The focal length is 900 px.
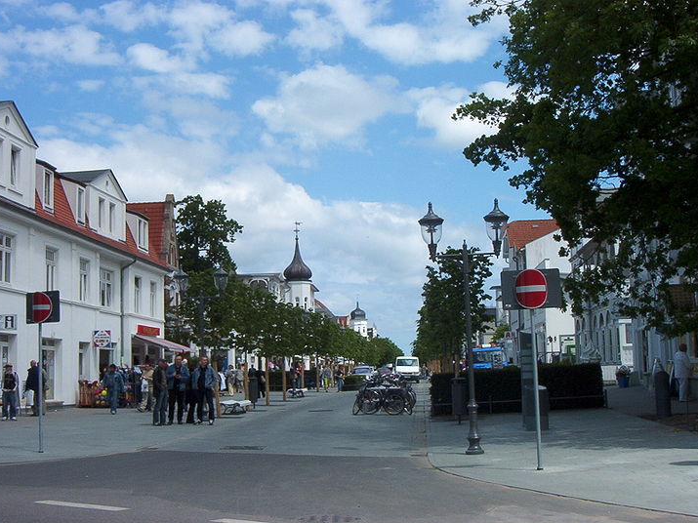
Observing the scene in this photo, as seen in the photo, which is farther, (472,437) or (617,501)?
(472,437)

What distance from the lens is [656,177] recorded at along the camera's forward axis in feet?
50.2

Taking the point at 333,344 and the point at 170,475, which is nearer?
the point at 170,475

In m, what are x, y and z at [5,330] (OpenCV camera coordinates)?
(-11.08, 2.22, 29.07)

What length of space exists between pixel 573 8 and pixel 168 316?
148ft

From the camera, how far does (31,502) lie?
9620 millimetres

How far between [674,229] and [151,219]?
141ft

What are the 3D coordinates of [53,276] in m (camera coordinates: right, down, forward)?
(-11.11, 0.57, 33.86)

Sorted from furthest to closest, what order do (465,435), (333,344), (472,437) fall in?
1. (333,344)
2. (465,435)
3. (472,437)

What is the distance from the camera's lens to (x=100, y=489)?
10934 millimetres

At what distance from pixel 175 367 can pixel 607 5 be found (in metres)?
14.5

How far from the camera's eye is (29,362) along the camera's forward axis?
30849 mm

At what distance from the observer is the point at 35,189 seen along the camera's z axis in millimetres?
32988

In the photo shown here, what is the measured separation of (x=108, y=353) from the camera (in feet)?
130

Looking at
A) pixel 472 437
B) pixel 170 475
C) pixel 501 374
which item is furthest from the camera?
pixel 501 374

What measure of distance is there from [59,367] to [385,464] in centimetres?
2317

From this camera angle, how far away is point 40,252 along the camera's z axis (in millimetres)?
32364

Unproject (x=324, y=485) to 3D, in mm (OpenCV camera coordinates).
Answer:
(-308, 2823, 11374)

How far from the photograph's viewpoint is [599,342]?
186ft

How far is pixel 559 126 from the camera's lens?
648 inches

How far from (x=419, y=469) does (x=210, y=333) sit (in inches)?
1249

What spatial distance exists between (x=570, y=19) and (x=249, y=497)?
33.5ft

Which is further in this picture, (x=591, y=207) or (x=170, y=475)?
(x=591, y=207)
